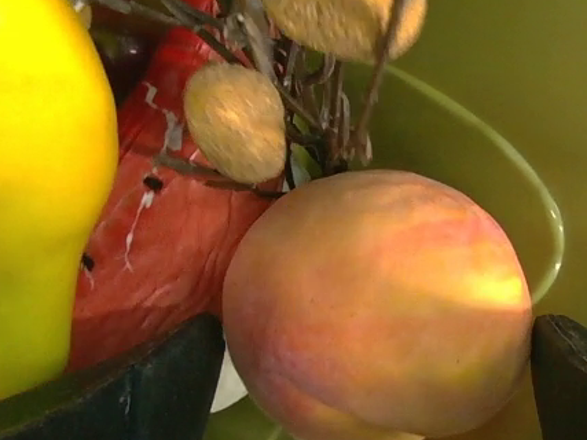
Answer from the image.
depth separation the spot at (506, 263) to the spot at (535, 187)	0.9 inches
